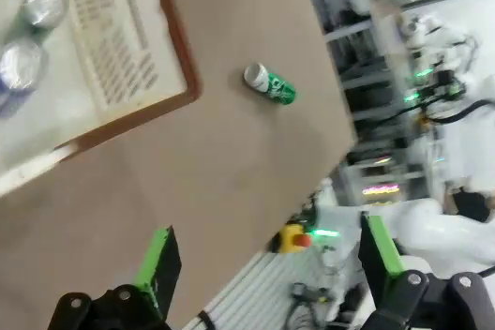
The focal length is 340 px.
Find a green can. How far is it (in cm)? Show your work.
Location: (269, 83)
Edges: (263, 94), (276, 75)
Span in the image = √((276 − 263)² + (94 − 75)²) = 23 px
Actual span ≈ 4.8 cm
Distance from the camera = focal length × actual span / span in the image = 340 × 4.8 / 23 = 71.0 cm
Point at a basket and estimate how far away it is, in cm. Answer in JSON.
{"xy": [121, 71], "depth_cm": 38.9}
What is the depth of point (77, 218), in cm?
41.0
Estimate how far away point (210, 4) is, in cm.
66.7
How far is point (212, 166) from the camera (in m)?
0.613
